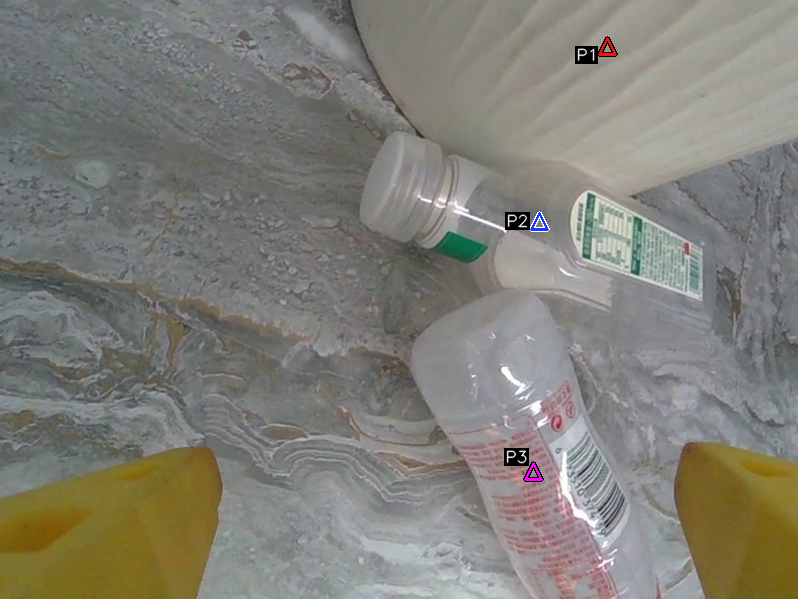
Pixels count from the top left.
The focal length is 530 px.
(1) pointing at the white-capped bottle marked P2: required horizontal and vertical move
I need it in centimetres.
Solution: Right by 3.7 centimeters, then up by 0.1 centimeters.
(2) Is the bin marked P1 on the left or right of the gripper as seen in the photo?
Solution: Right.
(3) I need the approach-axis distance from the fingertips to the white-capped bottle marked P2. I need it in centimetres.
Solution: 13.0 centimeters.
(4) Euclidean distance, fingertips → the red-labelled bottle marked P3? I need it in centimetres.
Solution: 10.8 centimeters.
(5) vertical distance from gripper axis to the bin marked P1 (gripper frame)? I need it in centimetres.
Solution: Up by 6.5 centimeters.
